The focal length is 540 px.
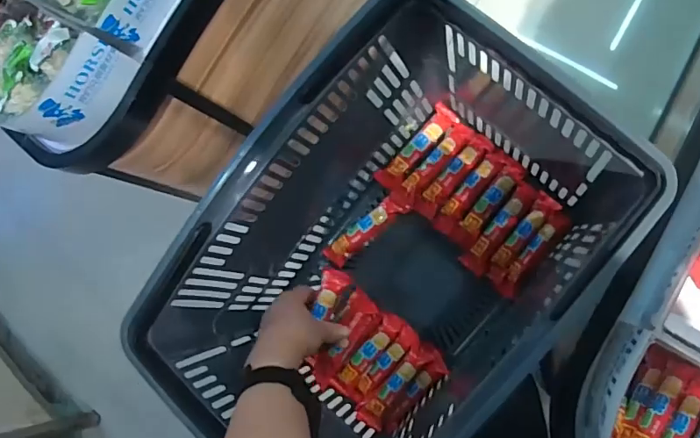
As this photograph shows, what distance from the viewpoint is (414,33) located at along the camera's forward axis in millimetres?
512

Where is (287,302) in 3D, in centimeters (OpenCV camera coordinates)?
(-7.1, 9.1, 59.9)

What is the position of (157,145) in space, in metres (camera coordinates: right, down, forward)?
(-0.327, -0.124, 0.864)

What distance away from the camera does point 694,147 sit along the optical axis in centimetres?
49.9

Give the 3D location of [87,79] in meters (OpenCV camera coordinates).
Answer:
(-0.375, -0.196, 0.677)

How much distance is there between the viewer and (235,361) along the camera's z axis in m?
0.601

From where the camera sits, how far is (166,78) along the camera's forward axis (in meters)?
0.780

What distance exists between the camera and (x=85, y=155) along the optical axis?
2.614 ft

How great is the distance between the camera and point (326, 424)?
1.987ft

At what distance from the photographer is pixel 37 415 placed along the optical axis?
132.3 centimetres

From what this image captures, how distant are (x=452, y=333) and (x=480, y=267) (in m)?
0.093

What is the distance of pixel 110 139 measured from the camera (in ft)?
2.620

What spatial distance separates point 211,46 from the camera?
0.826 metres
